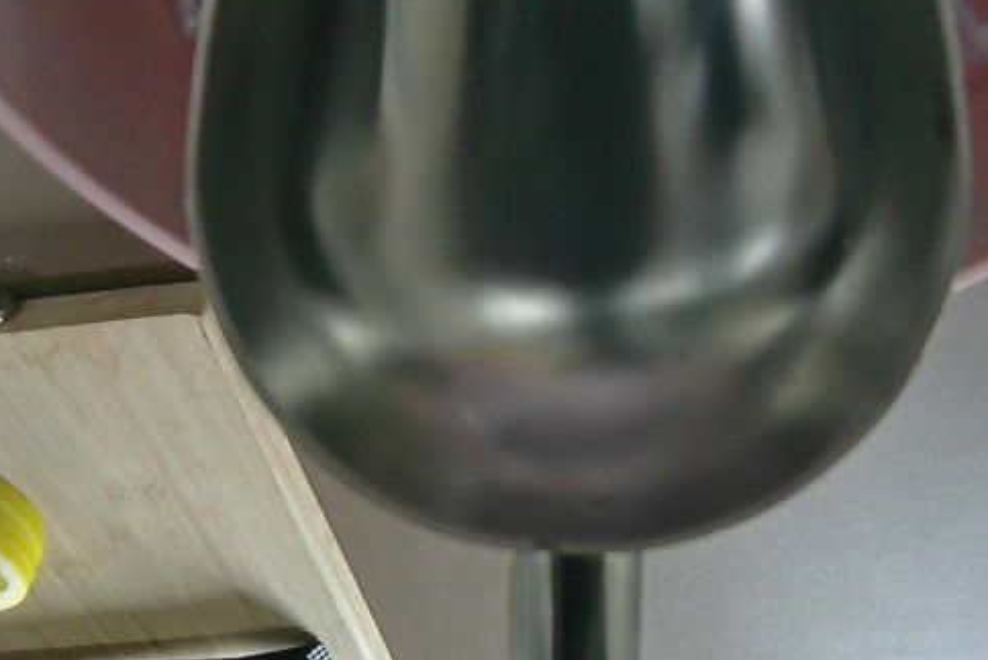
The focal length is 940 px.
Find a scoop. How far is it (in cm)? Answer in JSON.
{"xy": [580, 170], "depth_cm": 9.0}
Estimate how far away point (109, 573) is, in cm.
35.1
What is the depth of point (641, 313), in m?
0.094
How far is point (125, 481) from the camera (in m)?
0.314
